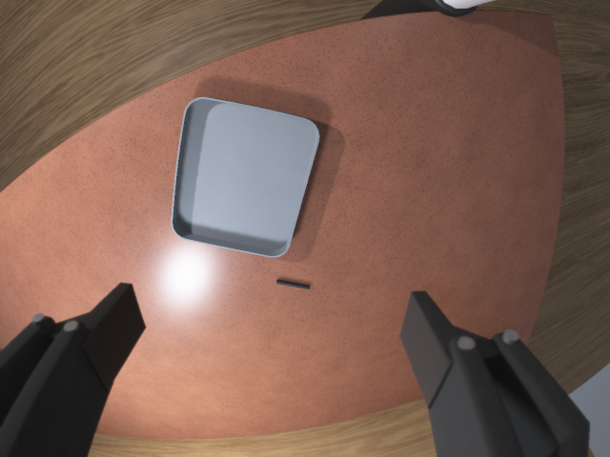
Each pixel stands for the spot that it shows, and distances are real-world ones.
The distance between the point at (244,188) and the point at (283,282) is 166mm.
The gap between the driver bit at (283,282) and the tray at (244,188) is 53mm.
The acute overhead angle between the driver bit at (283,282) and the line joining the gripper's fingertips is 14 deg.
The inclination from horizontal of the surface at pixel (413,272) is 0 deg.
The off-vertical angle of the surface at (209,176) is 90 deg.
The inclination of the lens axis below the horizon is 63 deg.
